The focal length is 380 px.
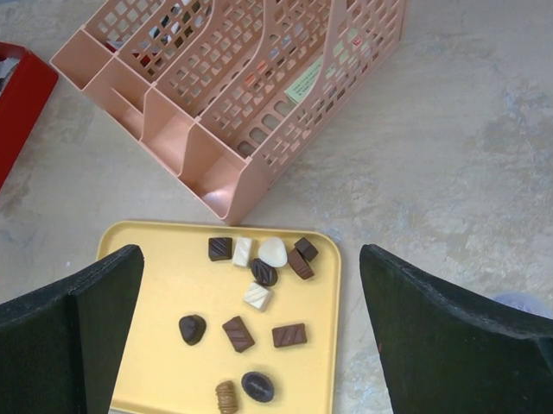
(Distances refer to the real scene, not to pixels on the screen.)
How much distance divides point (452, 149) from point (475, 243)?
108mm

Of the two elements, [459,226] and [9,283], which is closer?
[459,226]

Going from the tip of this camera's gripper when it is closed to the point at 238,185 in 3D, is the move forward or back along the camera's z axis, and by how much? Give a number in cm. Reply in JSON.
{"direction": "forward", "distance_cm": 23.9}

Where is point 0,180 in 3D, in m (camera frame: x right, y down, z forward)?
(-0.422, -0.040, 0.544)

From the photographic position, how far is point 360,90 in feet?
1.553

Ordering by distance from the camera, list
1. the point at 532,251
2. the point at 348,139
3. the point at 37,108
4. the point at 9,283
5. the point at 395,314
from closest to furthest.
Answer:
the point at 395,314 → the point at 532,251 → the point at 348,139 → the point at 9,283 → the point at 37,108

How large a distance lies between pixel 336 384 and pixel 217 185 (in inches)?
10.47

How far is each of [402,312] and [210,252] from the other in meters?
0.349

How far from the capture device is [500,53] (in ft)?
1.482

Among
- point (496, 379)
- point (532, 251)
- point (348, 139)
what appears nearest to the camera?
point (496, 379)

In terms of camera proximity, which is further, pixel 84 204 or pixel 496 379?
pixel 84 204

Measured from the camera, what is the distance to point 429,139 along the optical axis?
43.9 cm

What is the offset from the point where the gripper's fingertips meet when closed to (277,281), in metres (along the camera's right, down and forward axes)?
(0.011, 0.067, 0.274)

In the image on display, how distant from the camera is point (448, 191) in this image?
1.373 ft

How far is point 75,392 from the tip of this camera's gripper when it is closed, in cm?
7.7

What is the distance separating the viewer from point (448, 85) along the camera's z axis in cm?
45.3

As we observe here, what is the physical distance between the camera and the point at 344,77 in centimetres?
42.4

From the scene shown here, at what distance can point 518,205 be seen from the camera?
0.401m

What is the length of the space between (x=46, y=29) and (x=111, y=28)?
22.1cm

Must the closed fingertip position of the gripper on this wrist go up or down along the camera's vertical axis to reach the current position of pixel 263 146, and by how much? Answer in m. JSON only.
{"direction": "up", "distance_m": 0.079}

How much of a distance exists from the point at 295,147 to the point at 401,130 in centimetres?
12.6

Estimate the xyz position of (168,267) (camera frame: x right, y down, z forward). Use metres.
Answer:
(-0.135, 0.075, 0.456)

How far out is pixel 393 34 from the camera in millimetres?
447

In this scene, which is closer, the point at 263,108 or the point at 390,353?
the point at 390,353

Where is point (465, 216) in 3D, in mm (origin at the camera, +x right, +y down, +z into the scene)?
(199, 10, 408)

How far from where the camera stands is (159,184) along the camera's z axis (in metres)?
0.495

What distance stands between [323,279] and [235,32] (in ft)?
1.101
